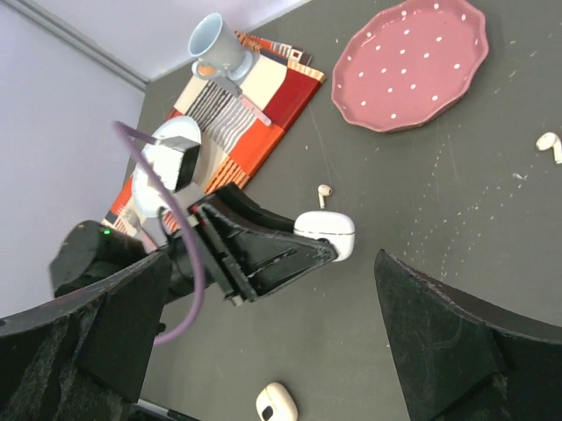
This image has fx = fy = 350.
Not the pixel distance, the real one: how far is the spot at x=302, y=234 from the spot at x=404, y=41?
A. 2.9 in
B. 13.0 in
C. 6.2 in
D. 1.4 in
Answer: B
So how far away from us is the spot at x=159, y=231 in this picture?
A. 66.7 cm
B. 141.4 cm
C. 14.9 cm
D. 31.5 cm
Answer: A
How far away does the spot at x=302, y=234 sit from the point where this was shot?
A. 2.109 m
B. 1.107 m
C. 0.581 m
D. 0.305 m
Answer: D
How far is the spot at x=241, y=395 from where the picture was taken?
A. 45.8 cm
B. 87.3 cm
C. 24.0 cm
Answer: A
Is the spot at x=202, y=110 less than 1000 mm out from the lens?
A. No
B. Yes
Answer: B
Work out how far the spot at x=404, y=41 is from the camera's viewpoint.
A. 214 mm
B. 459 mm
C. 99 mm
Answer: B
